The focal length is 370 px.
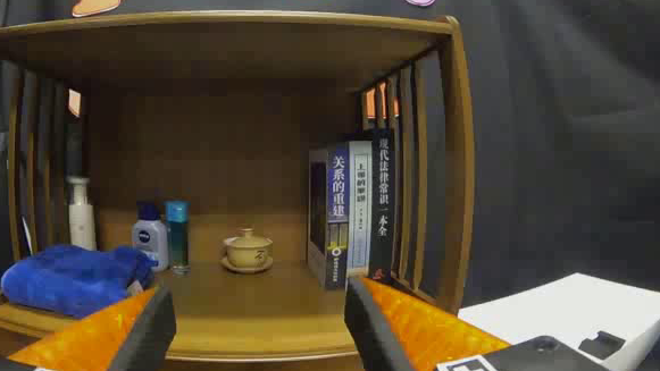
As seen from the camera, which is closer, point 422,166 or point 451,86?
point 451,86

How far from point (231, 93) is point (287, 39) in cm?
29.7

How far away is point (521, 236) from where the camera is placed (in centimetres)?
125.4

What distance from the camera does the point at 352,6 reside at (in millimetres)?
1072

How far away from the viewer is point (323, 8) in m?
1.05

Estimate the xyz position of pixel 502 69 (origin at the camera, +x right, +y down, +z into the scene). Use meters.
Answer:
(0.652, -0.447, 1.197)

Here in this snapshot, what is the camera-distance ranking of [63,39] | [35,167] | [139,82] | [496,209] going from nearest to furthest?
[63,39]
[35,167]
[139,82]
[496,209]

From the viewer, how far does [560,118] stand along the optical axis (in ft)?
3.70

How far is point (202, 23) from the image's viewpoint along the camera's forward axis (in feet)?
1.13

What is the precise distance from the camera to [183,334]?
0.40 meters

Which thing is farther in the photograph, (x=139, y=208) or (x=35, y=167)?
(x=139, y=208)

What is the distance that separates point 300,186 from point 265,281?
225 millimetres

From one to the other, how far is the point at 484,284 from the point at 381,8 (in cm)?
113.8

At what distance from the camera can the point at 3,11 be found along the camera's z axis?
80.8cm

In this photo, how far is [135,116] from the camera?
0.64m

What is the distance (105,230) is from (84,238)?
0.11 metres

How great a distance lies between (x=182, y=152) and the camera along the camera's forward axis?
669mm

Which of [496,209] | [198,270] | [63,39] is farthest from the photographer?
[496,209]

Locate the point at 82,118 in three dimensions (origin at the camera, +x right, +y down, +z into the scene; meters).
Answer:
(-0.475, -0.139, 0.594)

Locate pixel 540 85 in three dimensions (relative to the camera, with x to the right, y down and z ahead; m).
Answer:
(0.795, -0.376, 1.169)

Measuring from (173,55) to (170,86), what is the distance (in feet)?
0.62

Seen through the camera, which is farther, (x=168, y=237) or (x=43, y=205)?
(x=168, y=237)

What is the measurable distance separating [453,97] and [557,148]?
100.3 cm
